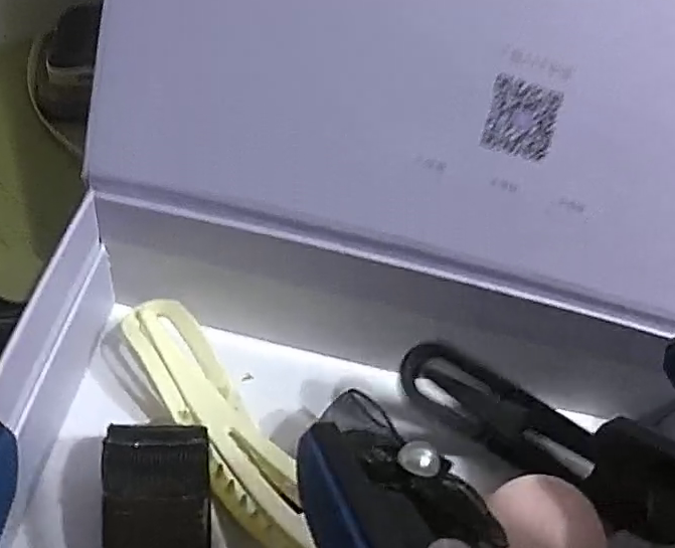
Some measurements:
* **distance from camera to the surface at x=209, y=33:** 14.7 centimeters
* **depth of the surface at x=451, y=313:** 18.4 centimeters
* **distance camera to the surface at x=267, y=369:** 20.4 centimeters
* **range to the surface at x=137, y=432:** 14.6 centimeters
